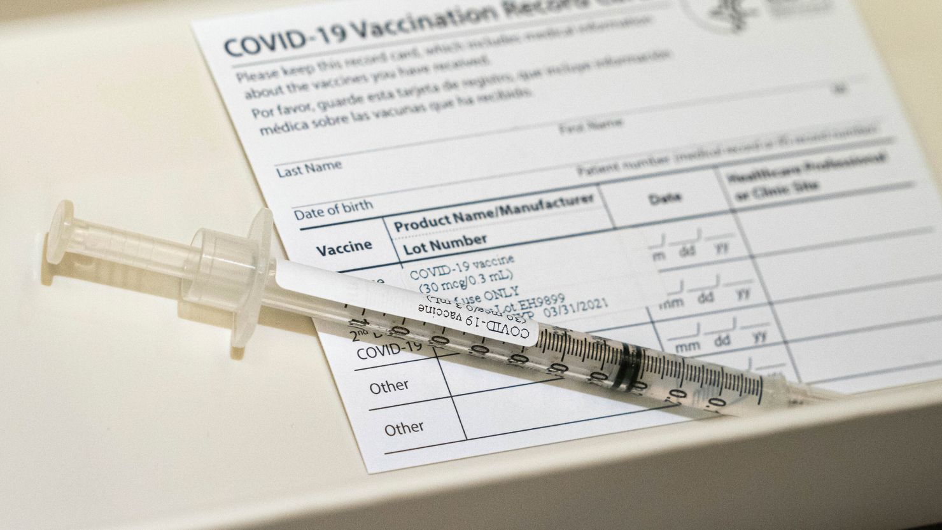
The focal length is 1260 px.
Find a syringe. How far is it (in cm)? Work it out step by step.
Pixel: (419, 319)
Edges: (52, 229), (832, 398)
Size in the image = √((832 - 52)² + (398 - 229)²) = 798 px
Real size ≈ 11.8 cm
Depth = focal length · real size / size in the image = 1260 · 11.8 / 798 = 18.6 cm
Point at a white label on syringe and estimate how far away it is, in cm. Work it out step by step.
Pixel: (405, 303)
Edges: (275, 271), (537, 335)
Size in the image = √((537 - 275)² + (335 - 271)²) = 270 px
Real size ≈ 3.9 cm
Depth = focal length · real size / size in the image = 1260 · 3.9 / 270 = 18.2 cm
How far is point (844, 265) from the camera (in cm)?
21.0
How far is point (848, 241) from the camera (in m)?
0.212
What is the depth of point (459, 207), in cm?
20.1
